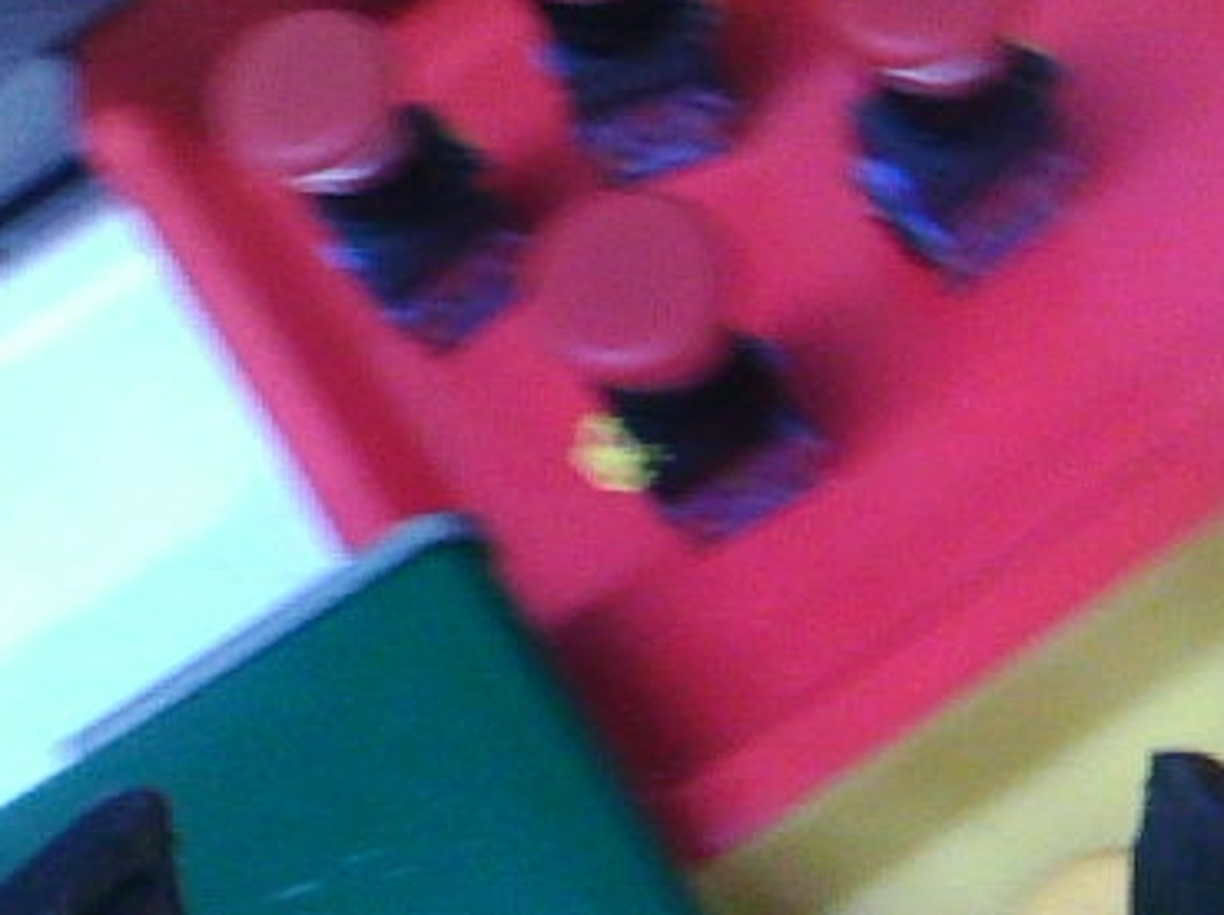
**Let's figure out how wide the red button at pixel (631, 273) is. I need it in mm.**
About 32 mm across.

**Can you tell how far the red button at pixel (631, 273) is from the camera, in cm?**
It's roughly 28.1 cm from the lens.

